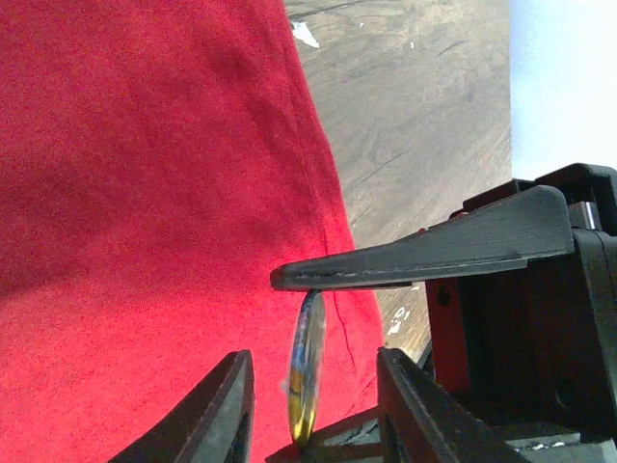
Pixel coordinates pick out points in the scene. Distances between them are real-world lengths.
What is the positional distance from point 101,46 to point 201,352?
122mm

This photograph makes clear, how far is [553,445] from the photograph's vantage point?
0.093 meters

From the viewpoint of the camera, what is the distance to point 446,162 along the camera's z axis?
0.365 meters

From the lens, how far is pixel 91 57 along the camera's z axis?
0.393 ft

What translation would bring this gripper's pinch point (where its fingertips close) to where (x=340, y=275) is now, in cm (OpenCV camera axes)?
(0.7, -2.4, 0.3)

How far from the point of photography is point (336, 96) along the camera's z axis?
0.224m

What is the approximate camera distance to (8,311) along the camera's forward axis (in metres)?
0.110

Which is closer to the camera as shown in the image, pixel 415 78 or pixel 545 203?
pixel 545 203

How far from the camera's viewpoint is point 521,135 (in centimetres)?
58.8

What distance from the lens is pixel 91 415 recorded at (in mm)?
131

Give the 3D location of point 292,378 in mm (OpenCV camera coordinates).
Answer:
(-5, 35, 91)

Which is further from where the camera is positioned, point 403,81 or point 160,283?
point 403,81

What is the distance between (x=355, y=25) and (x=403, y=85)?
71 mm

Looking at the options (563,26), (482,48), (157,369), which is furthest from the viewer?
(563,26)

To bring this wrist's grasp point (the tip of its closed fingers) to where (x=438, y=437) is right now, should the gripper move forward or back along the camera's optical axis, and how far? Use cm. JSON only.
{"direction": "back", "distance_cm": 4.1}

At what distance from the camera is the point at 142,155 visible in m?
0.136

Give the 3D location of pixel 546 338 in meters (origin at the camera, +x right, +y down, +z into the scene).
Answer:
(0.068, 0.030, 0.109)

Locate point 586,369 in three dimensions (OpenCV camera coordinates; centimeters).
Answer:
(7.2, 3.6, 9.8)

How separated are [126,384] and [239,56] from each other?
140 mm

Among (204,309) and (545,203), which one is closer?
(545,203)

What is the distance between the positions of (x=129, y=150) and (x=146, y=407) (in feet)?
0.322

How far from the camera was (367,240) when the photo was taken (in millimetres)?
267

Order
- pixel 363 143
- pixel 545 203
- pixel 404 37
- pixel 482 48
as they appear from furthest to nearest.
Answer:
pixel 482 48, pixel 404 37, pixel 363 143, pixel 545 203

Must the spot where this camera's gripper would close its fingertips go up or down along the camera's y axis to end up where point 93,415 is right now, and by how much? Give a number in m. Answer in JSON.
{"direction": "down", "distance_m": 0.029}

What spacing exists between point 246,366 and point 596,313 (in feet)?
0.297

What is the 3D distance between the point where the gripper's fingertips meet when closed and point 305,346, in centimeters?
0.8

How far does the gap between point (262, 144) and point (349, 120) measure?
0.080 meters
